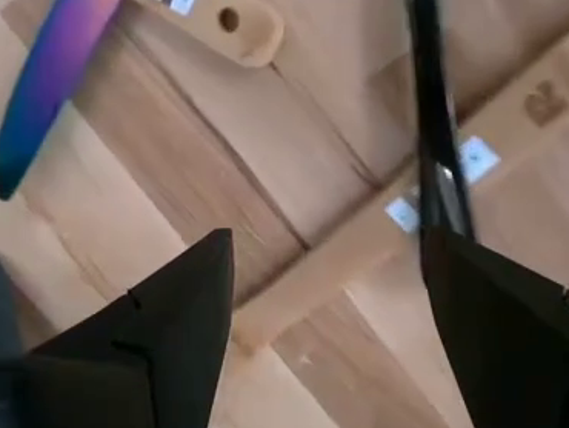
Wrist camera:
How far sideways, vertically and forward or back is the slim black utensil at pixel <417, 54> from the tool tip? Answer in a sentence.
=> Reaching the slim black utensil at pixel <417, 54> means the fingers travel 3.2cm to the right, 3.1cm up and 7.1cm forward.
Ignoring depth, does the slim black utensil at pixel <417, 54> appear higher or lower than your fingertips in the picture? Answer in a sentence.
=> The slim black utensil at pixel <417, 54> is higher in the picture.
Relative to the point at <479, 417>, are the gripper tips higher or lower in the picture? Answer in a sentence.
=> The gripper tips are higher in the picture.
